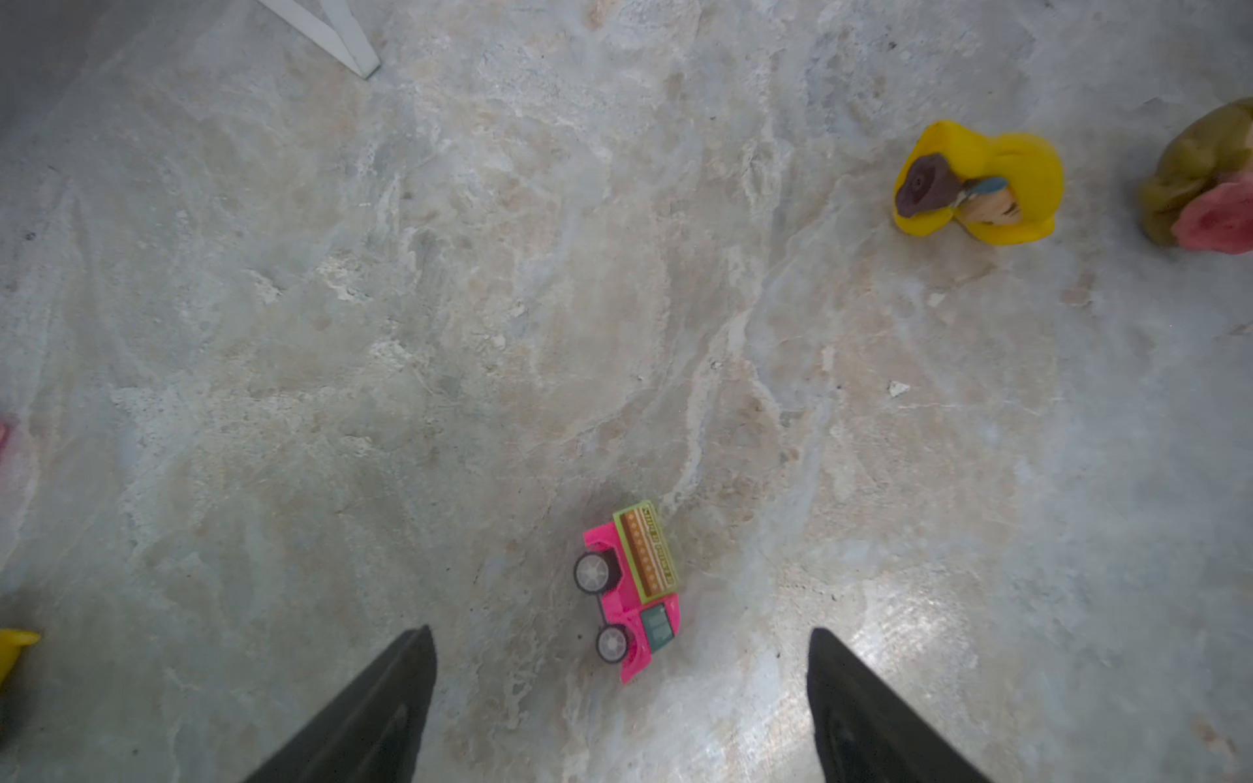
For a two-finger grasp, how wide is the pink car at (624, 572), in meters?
0.027 meters

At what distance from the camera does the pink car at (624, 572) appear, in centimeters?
15.1 centimeters

